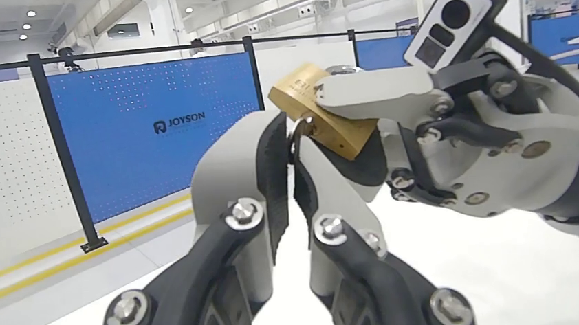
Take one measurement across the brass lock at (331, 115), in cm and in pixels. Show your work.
Real size ≈ 4.7 cm
Opposite edges: (287, 75), (365, 145)
Apparent size = √((365 − 287)² + (145 − 75)²) = 105 px
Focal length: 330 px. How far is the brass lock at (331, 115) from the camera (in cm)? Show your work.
Distance from the camera = focal length × real size ÷ apparent size = 330 × 4.7 ÷ 105 = 14.8 cm
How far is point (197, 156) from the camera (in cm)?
239.8
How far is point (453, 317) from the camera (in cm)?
6.5
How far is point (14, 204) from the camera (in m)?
1.67
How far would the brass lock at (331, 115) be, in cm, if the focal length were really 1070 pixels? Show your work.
Distance from the camera = focal length × real size ÷ apparent size = 1070 × 4.7 ÷ 105 = 47.9 cm
